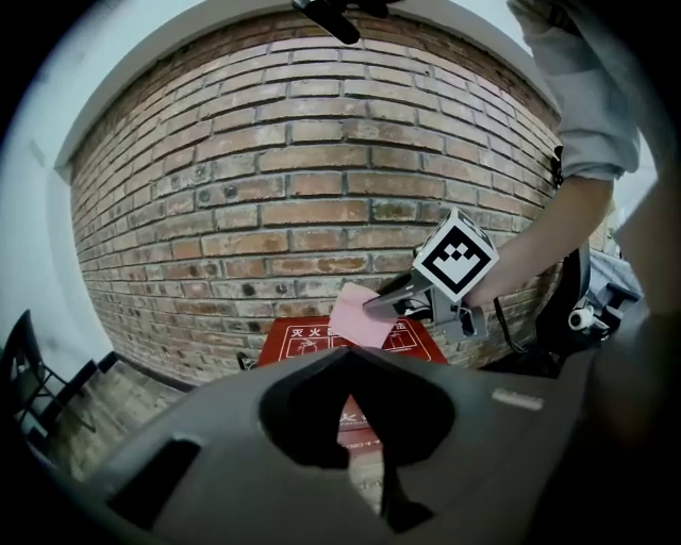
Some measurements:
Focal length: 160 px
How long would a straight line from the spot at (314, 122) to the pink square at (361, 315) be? roughly 40.1cm
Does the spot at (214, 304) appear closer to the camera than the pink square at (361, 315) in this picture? no
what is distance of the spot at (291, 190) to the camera roughly 31.2cm
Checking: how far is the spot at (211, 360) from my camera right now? roughly 46.0cm
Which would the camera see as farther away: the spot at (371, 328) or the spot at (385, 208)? the spot at (385, 208)
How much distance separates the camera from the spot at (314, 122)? roughly 26.7cm
